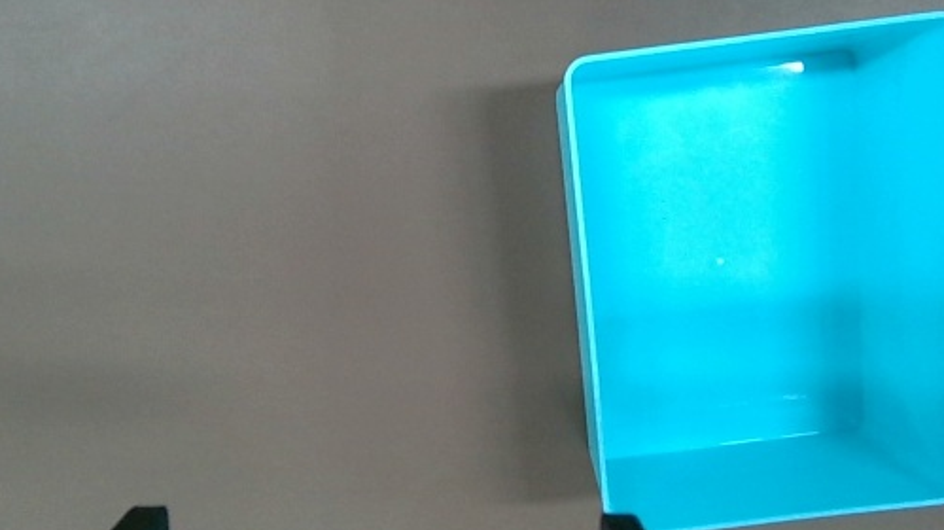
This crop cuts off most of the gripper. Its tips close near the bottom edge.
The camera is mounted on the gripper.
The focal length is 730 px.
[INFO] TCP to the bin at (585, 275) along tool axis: 13.0 inches
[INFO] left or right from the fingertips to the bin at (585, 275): Right
